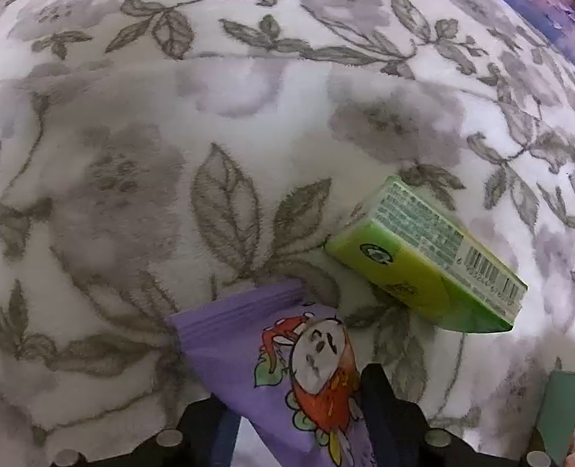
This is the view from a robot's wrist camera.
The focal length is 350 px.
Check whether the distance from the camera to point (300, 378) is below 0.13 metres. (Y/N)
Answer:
Y
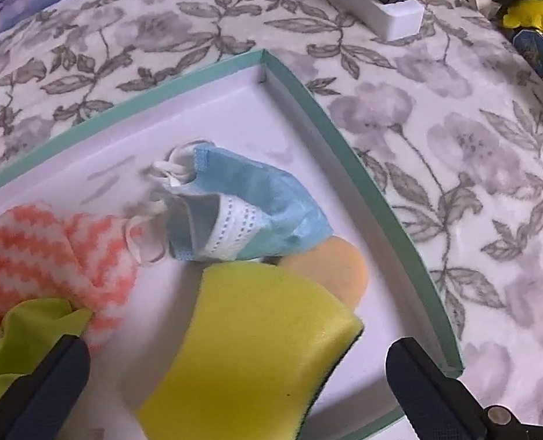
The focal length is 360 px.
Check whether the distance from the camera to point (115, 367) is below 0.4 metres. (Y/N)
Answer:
Y
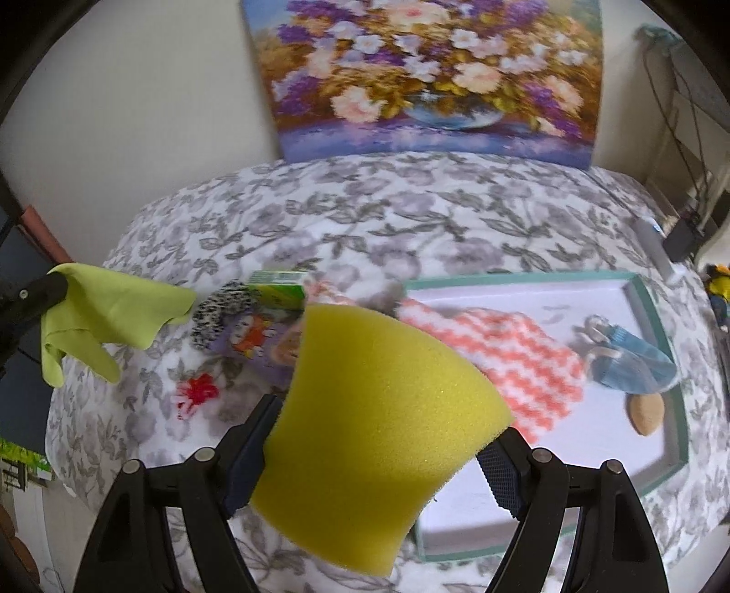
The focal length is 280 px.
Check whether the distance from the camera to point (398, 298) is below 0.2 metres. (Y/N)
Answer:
N
